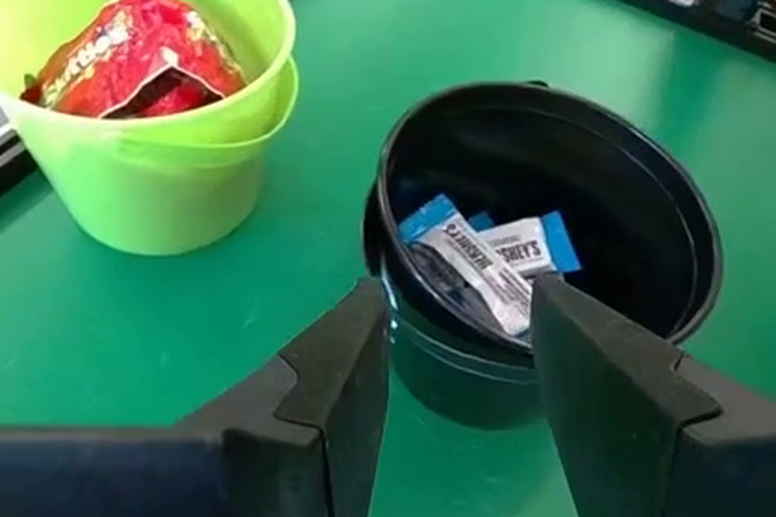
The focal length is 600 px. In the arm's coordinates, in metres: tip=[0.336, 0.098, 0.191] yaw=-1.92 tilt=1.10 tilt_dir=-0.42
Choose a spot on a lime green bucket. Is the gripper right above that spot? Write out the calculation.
Lime green bucket: pixel (156, 178)
Spot straight below the gripper: below the picture
Error right in the picture ≈ -0.110 m
Error up in the picture ≈ 0.127 m
Picture right, in the arm's axes = (cos(yaw), sin(yaw)) = (cos(-1.92), sin(-1.92)) = (-0.342, -0.940)
Picture up, in the arm's axes = (-sin(yaw), cos(yaw)) = (0.940, -0.342)
Move = error right × picture right + error up × picture up = -0.110 × (-0.342, -0.940) + 0.127 × (0.940, -0.342) = (0.157, 0.060) m
Target = tip + move = (0.336, 0.098) + (0.157, 0.060) = (0.493, 0.158) m
Distance to move = √(0.157² + 0.060²) = 0.168 m
Lined up (within 0.02 m)? 0.168 ≥ 0.02, so no
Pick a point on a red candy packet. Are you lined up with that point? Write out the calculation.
Red candy packet: pixel (147, 65)
Spot straight below the gripper: below the picture
Error right in the picture ≈ -0.121 m
Error up in the picture ≈ 0.169 m
Picture right, in the arm's axes = (cos(yaw), sin(yaw)) = (cos(-1.92), sin(-1.92)) = (-0.342, -0.940)
Picture up, in the arm's axes = (-sin(yaw), cos(yaw)) = (0.940, -0.342)
Move = error right × picture right + error up × picture up = -0.121 × (-0.342, -0.940) + 0.169 × (0.940, -0.342) = (0.200, 0.056) m
Target = tip + move = (0.336, 0.098) + (0.200, 0.056) = (0.536, 0.154) m
Distance to move = √(0.200² + 0.056²) = 0.208 m
Lined up (within 0.02 m)? 0.208 ≥ 0.02, so no
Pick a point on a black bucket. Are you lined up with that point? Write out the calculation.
Black bucket: pixel (510, 145)
Spot straight below the gripper: below the picture
Error right in the picture ≈ 0.057 m
Error up in the picture ≈ 0.179 m
Picture right, in the arm's axes = (cos(yaw), sin(yaw)) = (cos(-1.92), sin(-1.92)) = (-0.342, -0.940)
Picture up, in the arm's axes = (-sin(yaw), cos(yaw)) = (0.940, -0.342)
Move = error right × picture right + error up × picture up = 0.057 × (-0.342, -0.940) + 0.179 × (0.940, -0.342) = (0.149, -0.115) m
Target = tip + move = (0.336, 0.098) + (0.149, -0.115) = (0.485, -0.017) m
Distance to move = √(0.149² + (-0.115)²) = 0.188 m
Lined up (within 0.02 m)? 0.188 ≥ 0.02, so no
